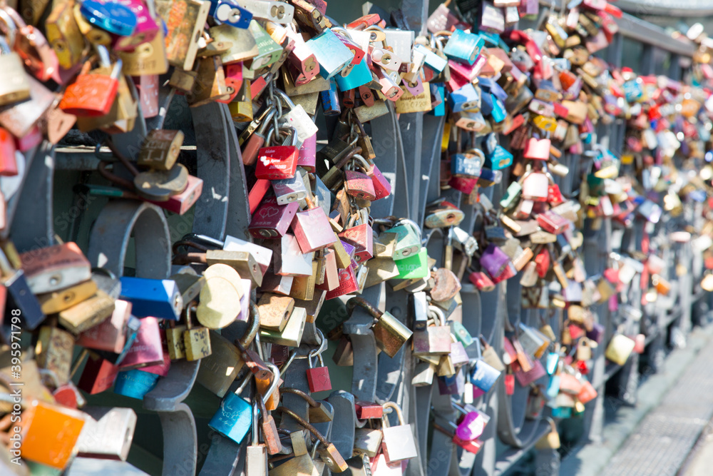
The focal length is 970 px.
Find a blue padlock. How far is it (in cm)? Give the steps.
Location: (239, 411)
Edges: (219, 432), (279, 370)
Span in the image = √((279 - 219)² + (432 - 370)²) = 86 px
Real span ≈ 7.3 cm
Distance from the camera = focal length × real span / span in the image = 970 × 7.3 / 86 = 82.3 cm
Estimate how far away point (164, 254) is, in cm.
75.1
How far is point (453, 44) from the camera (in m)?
1.098
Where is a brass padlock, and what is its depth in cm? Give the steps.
Location: (195, 338)
Edges: (189, 304), (199, 359)
Span in the image = √((199 - 189)² + (359 - 304)²) = 56 px
Real span ≈ 4.4 cm
Distance from the camera = focal length × real span / span in the image = 970 × 4.4 / 56 = 76.2 cm
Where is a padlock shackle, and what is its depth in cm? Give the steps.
Location: (304, 424)
Edges: (280, 406), (331, 444)
Span in the image = √((331 - 280)² + (444 - 406)²) = 64 px
Real span ≈ 5.9 cm
Distance from the camera = focal length × real span / span in the image = 970 × 5.9 / 64 = 89.4 cm
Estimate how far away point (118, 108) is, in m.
0.653
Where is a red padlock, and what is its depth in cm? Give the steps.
Location: (92, 90)
Edges: (68, 113), (120, 63)
Span in the image = √((120 - 68)² + (113 - 63)²) = 72 px
Real span ≈ 4.8 cm
Distance from the camera = focal length × real span / span in the image = 970 × 4.8 / 72 = 64.7 cm
